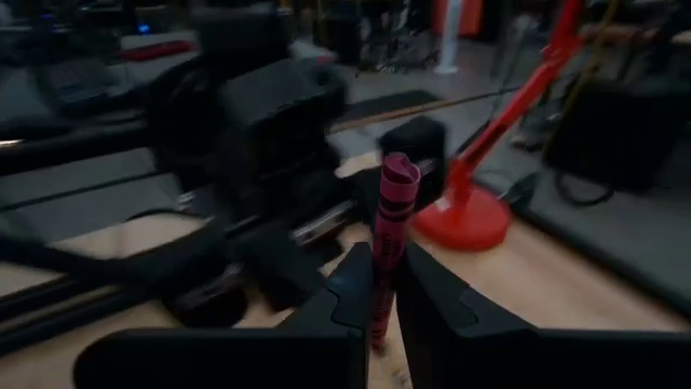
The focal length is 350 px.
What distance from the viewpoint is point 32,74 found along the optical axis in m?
0.89

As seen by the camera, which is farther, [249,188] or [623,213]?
[623,213]

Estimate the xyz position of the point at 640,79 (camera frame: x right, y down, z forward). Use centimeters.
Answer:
(172.9, -69.1, 206.2)

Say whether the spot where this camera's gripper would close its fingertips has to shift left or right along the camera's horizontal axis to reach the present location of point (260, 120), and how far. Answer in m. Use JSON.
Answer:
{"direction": "left", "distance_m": 0.053}

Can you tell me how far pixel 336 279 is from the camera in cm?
7.8

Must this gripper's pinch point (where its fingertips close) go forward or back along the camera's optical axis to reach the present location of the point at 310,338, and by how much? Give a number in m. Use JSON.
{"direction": "back", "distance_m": 0.074}

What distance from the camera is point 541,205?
1.94 m

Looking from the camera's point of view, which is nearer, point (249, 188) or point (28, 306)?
point (249, 188)

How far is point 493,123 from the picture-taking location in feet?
1.62

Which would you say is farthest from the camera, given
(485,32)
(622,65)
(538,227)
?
(485,32)

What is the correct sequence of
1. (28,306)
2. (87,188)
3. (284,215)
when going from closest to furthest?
(284,215) < (28,306) < (87,188)

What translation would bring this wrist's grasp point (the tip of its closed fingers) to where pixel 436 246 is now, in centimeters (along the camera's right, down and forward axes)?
(11.2, 5.3, 38.3)

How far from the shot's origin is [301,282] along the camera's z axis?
0.538 ft

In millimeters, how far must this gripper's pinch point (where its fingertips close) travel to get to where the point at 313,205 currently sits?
99

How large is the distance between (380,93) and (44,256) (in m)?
3.44

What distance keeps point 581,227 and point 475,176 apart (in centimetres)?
152.9

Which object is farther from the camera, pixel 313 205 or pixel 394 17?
pixel 394 17

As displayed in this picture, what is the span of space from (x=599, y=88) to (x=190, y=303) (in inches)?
93.29

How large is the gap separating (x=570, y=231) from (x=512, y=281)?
0.439 ft

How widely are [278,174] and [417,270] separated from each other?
0.13m

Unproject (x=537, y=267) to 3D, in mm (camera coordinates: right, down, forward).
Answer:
(246, 94, 458)

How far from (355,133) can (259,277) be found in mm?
2598

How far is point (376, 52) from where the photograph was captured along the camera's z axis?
4.44m

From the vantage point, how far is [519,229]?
523mm

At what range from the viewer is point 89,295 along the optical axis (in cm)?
39.8

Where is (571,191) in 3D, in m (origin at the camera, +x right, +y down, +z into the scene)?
(1.303, -0.024, 2.043)

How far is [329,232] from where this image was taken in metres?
0.21
